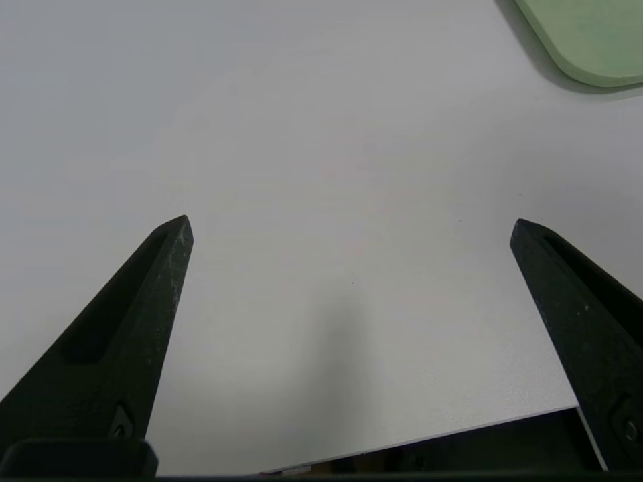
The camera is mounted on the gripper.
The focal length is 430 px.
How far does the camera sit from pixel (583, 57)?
Roughly 28.1 centimeters.
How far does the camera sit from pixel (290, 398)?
Roughly 20.3 centimeters.
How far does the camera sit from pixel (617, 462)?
Roughly 8.1 centimeters.
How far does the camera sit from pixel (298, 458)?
Roughly 19.1 centimeters.
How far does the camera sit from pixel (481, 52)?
Roughly 29.5 centimeters.
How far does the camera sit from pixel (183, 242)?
Roughly 11.7 centimeters.
